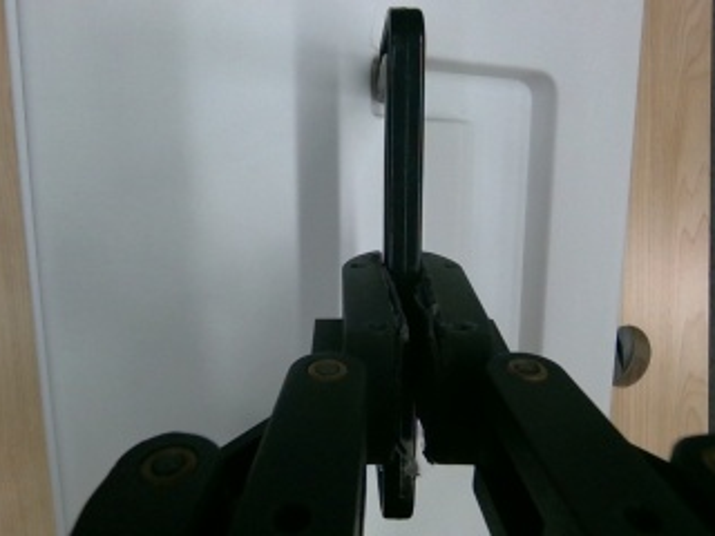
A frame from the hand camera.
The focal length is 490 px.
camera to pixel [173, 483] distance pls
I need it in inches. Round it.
2 in
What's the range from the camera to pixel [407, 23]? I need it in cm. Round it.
9 cm
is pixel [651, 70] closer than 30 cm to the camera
Nope
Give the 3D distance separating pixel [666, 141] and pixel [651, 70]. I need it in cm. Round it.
5 cm
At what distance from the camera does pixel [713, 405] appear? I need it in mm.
1212 mm
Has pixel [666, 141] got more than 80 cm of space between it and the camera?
Nope
